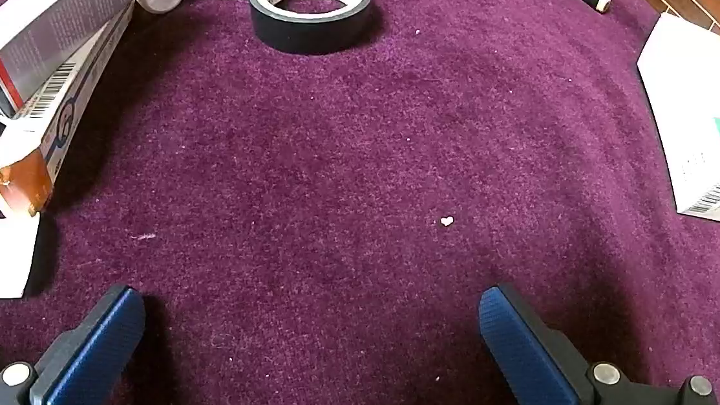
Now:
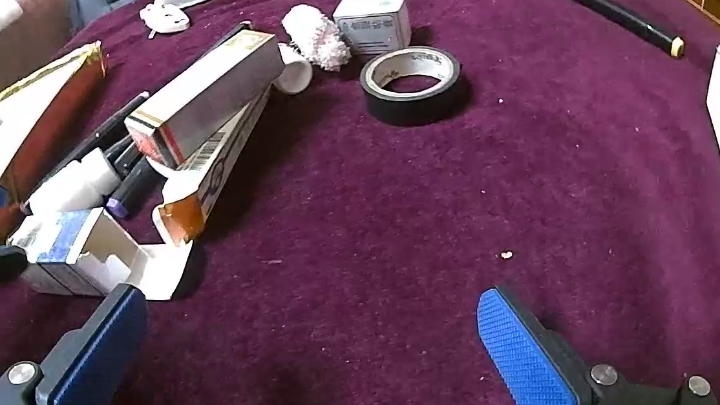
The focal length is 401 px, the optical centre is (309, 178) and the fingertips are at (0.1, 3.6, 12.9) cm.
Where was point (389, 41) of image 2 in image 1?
out of view
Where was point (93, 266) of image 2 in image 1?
out of view
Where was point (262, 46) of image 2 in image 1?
out of view
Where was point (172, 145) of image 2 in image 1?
[7, 84]
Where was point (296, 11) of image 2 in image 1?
out of view
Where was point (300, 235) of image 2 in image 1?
[177, 197]
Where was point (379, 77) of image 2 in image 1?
out of view
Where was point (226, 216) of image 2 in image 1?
[79, 174]
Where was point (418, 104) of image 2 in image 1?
[319, 28]
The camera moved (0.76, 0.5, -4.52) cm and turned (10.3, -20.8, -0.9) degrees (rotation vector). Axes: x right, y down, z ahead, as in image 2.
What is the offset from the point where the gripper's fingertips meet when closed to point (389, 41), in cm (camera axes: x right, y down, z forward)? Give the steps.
In image 1: out of view, so can't triangulate
Depth by eye ~ 26.3 cm
Right of the camera ~ 5.5 cm
Down from the camera ~ -9.5 cm
From the fingertips = (right, down, depth) - fingertips = (5.5, -9.5, 26.3) - (0.1, 3.6, 12.9) = (5.4, -13.1, 13.4) cm
If I closed now, would that point be between the fingertips? no
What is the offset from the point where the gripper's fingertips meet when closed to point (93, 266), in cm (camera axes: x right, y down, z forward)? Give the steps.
In image 1: out of view, so can't triangulate
Depth by eye ~ 17.3 cm
Right of the camera ~ -10.6 cm
Down from the camera ~ 4.3 cm
From the fingertips = (right, down, depth) - fingertips = (-10.6, 4.3, 17.3) - (0.1, 3.6, 12.9) = (-10.7, 0.7, 4.4) cm
If I closed now, would that point be between the fingertips? no
